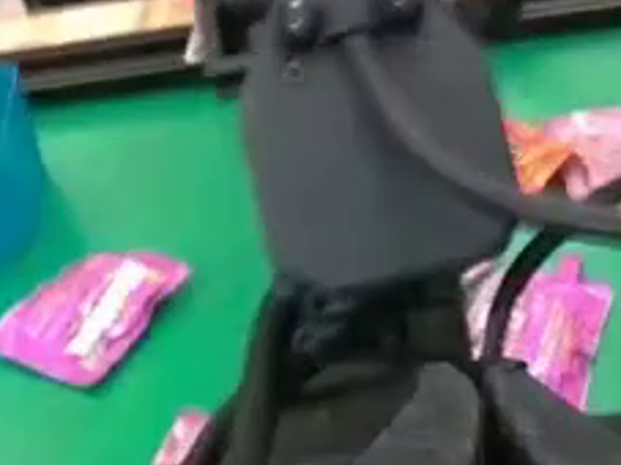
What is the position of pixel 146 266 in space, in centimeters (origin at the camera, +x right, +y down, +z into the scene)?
(-8.6, 1.8, 48.3)

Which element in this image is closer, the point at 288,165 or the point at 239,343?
the point at 288,165

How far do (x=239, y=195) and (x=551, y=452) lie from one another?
46.3 cm

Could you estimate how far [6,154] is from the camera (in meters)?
0.505

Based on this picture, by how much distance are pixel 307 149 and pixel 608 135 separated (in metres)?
0.355

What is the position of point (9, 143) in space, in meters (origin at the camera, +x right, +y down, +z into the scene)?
(-0.168, -0.050, 0.518)

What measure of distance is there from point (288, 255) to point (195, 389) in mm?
241

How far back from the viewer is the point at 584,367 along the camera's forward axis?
1.246 ft

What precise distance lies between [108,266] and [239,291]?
0.073 metres

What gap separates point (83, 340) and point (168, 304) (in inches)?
1.83

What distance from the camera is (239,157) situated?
567 millimetres

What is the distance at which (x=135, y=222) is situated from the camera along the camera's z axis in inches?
21.09

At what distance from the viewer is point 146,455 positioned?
396 millimetres

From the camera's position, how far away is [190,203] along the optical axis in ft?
1.772

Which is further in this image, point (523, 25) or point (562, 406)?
point (523, 25)

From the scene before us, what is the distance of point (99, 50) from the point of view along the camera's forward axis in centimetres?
70.2

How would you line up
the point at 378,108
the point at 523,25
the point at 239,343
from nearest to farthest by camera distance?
the point at 378,108
the point at 239,343
the point at 523,25

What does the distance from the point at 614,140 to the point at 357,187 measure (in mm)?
348

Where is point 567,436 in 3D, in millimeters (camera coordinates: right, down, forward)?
(25, 19, 82)

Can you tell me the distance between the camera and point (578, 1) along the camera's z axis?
0.625 meters

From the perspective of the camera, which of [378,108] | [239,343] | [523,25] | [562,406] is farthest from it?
[523,25]

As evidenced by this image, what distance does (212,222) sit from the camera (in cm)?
52.1

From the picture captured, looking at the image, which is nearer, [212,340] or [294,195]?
[294,195]
